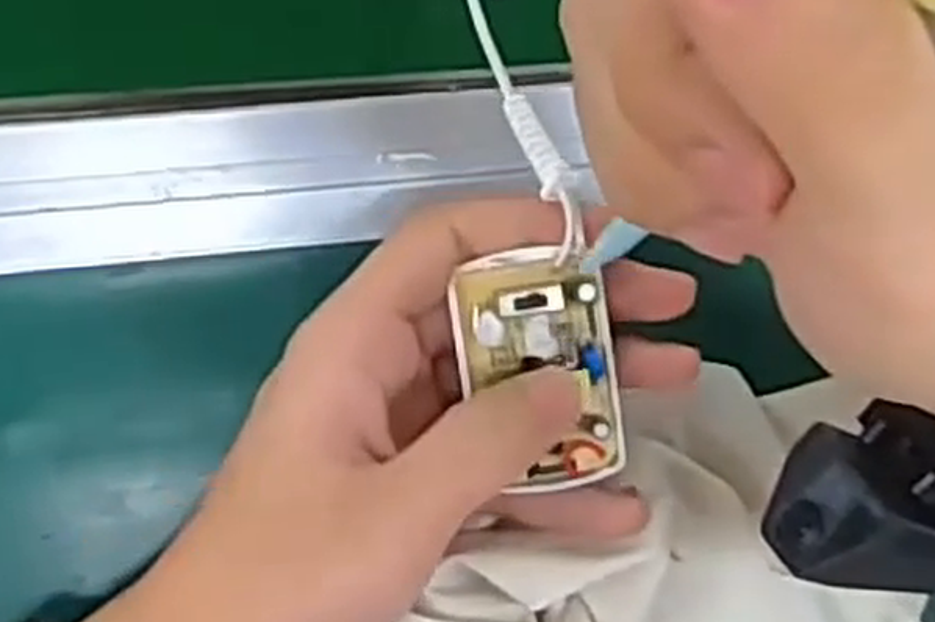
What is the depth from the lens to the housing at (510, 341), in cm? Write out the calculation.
Opposite edges: (519, 249), (554, 492)
Physical size across the view ~ 6.1 cm
Apparent size = sqrt((554 - 519)**2 + (492 - 249)**2) = 246 px
Focal length ~ 1240 px
Distance = focal length * physical size / apparent size = 1240 * 6.1 / 246 = 30.7 cm
